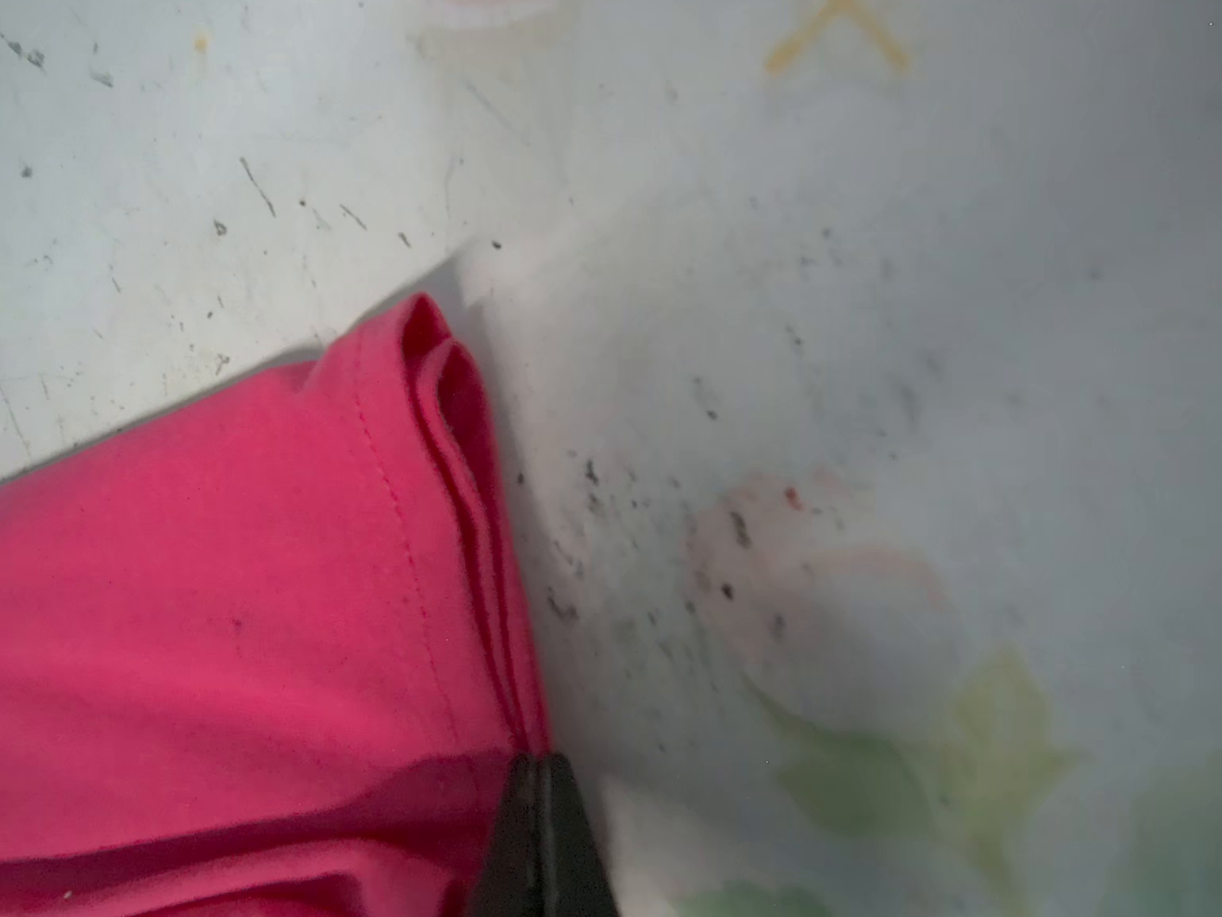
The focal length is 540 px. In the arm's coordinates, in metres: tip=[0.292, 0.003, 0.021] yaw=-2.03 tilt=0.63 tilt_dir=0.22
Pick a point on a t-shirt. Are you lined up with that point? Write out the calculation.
T-shirt: at (172, 595)
Where the gripper would land if lowered straight down: (547, 754)
Gap right in the picture ~ -0.100 m
Gap up in the picture ~ 0.022 m
Picture right, in the arm's axes = (cos(yaw), sin(yaw)) = (cos(-2.03), sin(-2.03)) = (-0.443, -0.896)
Picture up, in the arm's axes = (-sin(yaw), cos(yaw)) = (0.896, -0.443)
Move = gap right * picture right + gap up * picture up = -0.100 * (-0.443, -0.896) + 0.022 * (0.896, -0.443) = (0.064, 0.080) m
Goal = tip + move = (0.292, 0.003) + (0.064, 0.080) = (0.356, 0.083) m
Length of the move = sqrt(0.064**2 + 0.080**2) = 0.102 m
Lined up (within 0.02 m)? 0.102 >= 0.02, so no
